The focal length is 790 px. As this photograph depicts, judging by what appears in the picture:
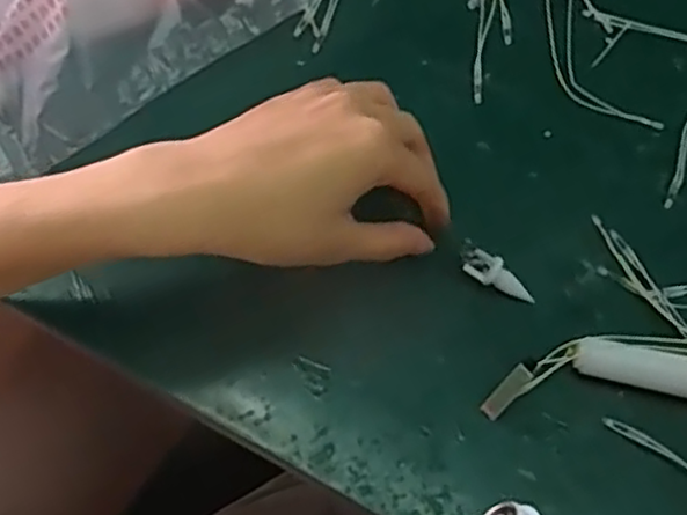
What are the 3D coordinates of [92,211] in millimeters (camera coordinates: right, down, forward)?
(-92, -17, 295)

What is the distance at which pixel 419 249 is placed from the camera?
366 mm

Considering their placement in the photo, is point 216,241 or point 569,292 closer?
point 216,241

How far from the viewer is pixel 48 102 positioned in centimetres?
40.5

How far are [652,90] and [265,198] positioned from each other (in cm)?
24.9

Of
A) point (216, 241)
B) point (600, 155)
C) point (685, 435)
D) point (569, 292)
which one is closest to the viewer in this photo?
point (216, 241)

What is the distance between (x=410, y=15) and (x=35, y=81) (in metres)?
0.209

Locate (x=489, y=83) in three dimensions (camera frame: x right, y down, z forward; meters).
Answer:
(0.082, -0.097, 0.437)

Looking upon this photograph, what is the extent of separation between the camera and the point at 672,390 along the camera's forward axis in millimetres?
347

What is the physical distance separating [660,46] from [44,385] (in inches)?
22.58

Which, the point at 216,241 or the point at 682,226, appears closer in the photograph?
the point at 216,241

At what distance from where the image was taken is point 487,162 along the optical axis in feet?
1.363

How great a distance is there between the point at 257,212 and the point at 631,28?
0.909 ft

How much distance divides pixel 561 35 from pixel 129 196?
282 millimetres

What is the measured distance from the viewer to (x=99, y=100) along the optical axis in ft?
1.330

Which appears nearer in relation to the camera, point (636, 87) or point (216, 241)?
point (216, 241)

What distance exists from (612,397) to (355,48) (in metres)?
0.240

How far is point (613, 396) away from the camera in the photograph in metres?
0.349

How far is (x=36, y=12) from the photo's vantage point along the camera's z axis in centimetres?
40.4

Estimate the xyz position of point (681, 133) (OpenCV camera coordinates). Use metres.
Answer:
(0.183, -0.067, 0.419)

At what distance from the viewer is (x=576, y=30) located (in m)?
0.459

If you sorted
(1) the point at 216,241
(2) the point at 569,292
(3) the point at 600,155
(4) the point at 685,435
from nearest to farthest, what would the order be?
1. (1) the point at 216,241
2. (4) the point at 685,435
3. (2) the point at 569,292
4. (3) the point at 600,155

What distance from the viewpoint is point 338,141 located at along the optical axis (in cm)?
31.5
